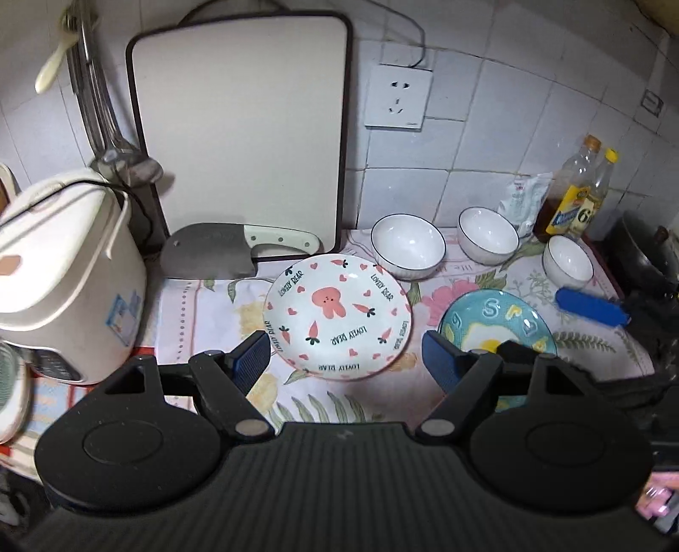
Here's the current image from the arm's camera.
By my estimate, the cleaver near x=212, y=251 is forty-four centimetres from the camera.
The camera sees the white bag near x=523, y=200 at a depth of fifty-two centimetres.
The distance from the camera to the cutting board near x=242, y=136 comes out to thirty-six centimetres.
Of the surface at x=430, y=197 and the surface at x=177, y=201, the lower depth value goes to the surface at x=177, y=201.
